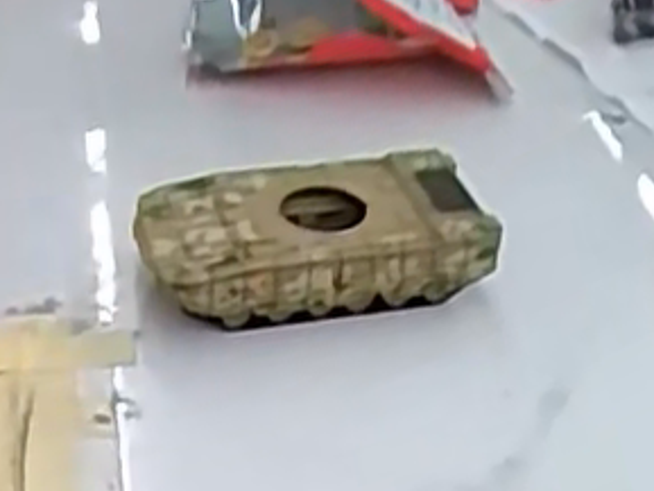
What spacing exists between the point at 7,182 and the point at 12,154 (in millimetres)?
34

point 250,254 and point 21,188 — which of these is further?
point 21,188

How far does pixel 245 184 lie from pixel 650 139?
0.552 feet

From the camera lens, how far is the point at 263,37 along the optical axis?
0.51 m

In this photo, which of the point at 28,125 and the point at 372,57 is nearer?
the point at 372,57

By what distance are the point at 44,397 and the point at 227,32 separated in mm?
220

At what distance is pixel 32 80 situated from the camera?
0.81 m

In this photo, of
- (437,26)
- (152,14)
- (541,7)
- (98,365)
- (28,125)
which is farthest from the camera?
(28,125)

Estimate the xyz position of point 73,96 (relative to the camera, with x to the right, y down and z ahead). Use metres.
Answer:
(-0.155, -0.091, 0.838)

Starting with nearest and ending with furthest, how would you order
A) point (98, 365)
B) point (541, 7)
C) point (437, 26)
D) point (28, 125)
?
point (98, 365)
point (437, 26)
point (541, 7)
point (28, 125)

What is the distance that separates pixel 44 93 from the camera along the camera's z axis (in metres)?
0.83

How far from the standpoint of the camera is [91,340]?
14.56 inches

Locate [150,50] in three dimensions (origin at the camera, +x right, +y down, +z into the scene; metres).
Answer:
(-0.101, -0.111, 0.784)

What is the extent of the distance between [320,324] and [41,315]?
77 millimetres

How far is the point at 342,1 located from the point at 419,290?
0.20 m

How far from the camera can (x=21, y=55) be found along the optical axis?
30.66 inches

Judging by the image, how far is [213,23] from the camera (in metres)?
0.52

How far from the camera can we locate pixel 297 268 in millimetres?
367

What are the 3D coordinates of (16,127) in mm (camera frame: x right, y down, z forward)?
(-194, -74, 856)

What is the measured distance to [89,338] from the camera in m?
0.37

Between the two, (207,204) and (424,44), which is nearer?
(207,204)

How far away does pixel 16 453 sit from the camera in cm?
33.5

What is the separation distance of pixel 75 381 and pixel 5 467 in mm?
33
